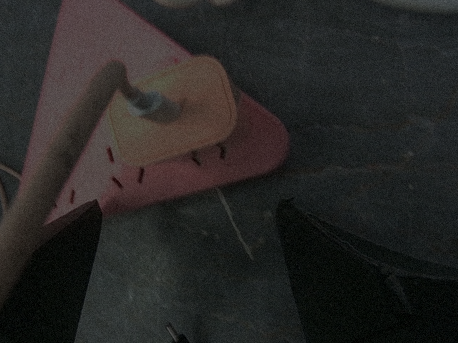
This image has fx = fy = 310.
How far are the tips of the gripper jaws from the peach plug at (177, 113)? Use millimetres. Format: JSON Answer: {"answer_mm": 57}
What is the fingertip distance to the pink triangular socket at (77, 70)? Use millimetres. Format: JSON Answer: {"answer_mm": 92}
